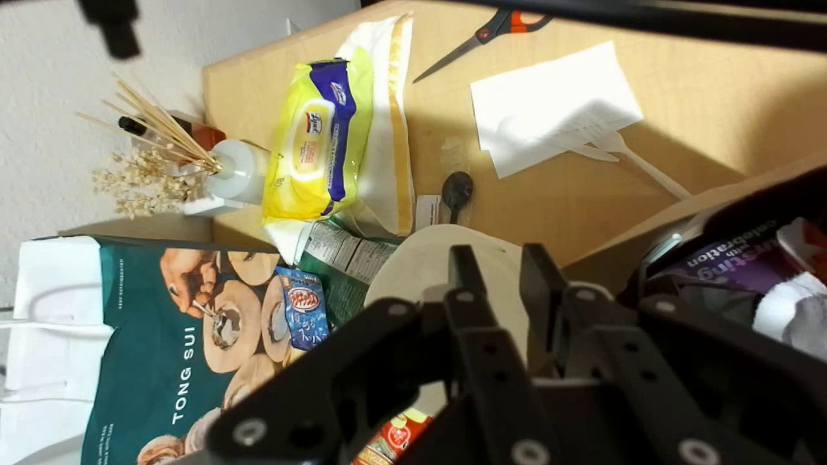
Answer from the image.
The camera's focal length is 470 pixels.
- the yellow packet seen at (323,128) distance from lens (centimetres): 59.4
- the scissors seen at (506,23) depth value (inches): 22.1
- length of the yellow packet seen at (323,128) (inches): 8.1
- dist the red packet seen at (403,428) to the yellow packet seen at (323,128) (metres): 0.366
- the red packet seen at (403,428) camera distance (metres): 0.499
